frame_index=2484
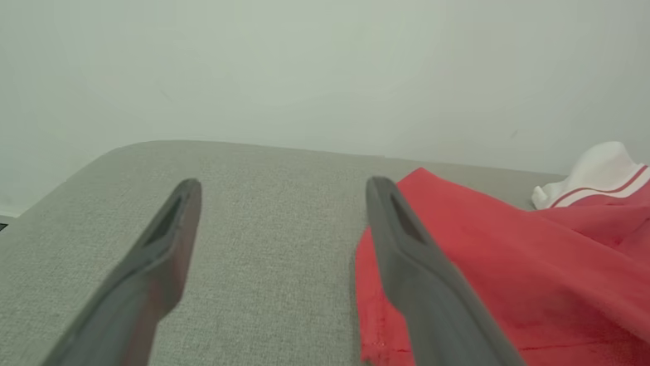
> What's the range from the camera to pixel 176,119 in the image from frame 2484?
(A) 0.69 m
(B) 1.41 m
A
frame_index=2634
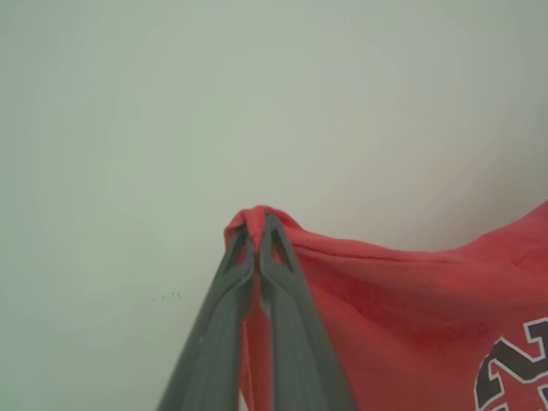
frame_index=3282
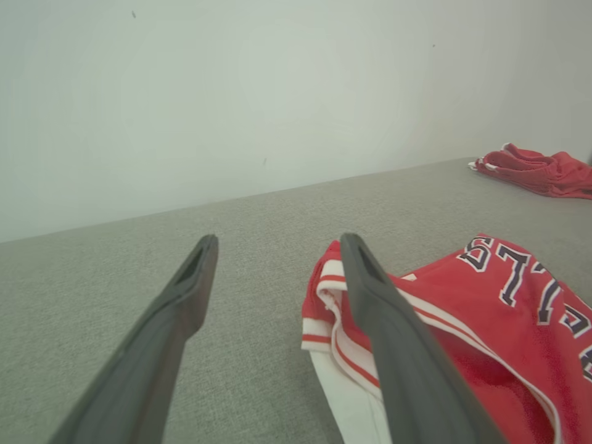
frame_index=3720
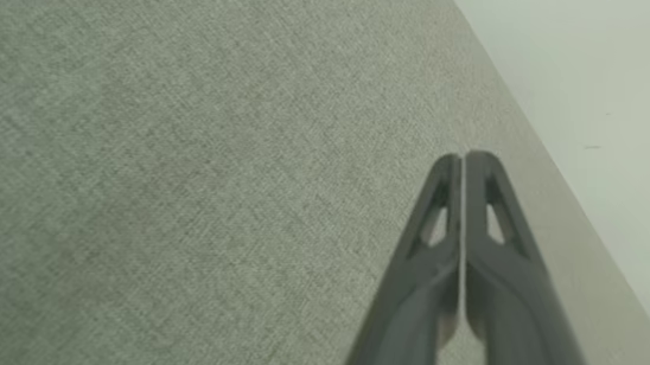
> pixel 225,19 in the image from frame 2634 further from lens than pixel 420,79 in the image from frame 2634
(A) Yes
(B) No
B
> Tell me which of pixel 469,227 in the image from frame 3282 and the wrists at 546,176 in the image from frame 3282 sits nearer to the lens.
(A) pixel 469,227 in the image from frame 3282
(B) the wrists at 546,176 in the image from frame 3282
A
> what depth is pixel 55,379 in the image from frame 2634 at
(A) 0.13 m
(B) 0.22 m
B
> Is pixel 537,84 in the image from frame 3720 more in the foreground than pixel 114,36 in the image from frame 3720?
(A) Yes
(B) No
B
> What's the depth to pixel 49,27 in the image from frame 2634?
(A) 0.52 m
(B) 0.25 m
B
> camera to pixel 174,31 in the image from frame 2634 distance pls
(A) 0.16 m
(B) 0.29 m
B
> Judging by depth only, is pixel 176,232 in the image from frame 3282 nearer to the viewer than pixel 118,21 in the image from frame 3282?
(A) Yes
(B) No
A
